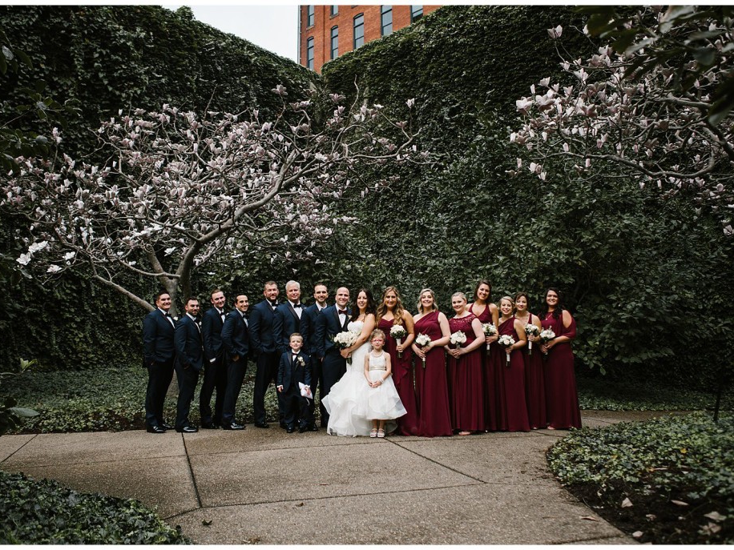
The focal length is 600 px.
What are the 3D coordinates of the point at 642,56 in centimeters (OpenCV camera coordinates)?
(179, -142, 390)

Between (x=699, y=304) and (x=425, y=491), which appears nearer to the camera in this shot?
(x=425, y=491)

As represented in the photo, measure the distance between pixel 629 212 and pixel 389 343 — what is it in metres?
5.50

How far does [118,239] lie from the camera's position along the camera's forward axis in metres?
10.1

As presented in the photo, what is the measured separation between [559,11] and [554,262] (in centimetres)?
643

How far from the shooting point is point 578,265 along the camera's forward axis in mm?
10011

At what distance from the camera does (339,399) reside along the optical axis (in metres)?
6.81

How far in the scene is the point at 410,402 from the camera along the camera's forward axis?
269 inches

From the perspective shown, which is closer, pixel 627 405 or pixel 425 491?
pixel 425 491

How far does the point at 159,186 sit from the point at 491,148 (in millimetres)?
6040

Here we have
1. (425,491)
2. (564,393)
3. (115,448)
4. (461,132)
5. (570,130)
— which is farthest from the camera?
(461,132)

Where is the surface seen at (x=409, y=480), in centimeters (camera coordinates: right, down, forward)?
(33, 156, 455)

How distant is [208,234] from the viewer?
27.5 ft

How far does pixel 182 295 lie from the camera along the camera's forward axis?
9750mm

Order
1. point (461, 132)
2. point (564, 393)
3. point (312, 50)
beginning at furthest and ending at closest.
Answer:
point (312, 50), point (461, 132), point (564, 393)

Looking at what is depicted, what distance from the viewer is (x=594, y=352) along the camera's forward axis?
9911mm

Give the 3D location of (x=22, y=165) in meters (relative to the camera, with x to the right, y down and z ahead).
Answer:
(-5.55, -1.77, 9.65)

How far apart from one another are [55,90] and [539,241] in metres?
10.0

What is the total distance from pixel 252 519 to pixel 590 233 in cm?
773

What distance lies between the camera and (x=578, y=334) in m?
10.2

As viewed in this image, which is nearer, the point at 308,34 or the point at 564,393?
the point at 564,393

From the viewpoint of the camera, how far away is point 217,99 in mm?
15090

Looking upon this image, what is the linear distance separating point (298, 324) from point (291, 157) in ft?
8.28
